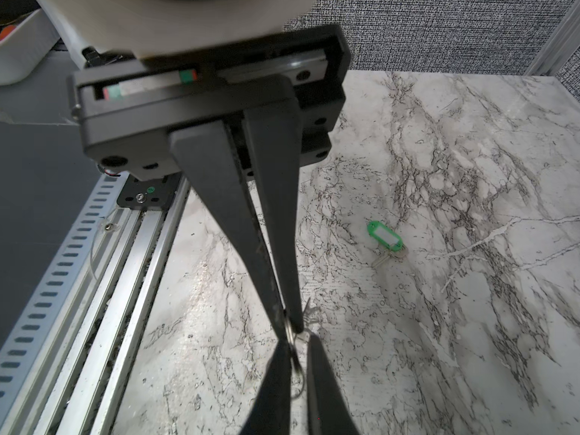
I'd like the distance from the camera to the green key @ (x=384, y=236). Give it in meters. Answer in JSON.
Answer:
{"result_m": 0.325}
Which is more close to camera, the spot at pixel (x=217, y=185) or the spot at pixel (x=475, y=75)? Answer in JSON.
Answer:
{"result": "spot at pixel (x=217, y=185)"}
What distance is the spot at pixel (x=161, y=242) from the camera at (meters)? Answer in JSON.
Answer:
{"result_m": 0.330}
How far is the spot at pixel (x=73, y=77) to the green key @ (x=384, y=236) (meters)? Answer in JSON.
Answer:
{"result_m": 0.315}
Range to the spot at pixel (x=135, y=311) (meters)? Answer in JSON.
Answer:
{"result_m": 0.289}
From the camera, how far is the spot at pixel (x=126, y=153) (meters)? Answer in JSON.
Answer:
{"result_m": 0.091}
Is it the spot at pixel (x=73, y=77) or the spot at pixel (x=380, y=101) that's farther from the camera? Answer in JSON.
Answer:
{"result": "spot at pixel (x=380, y=101)"}
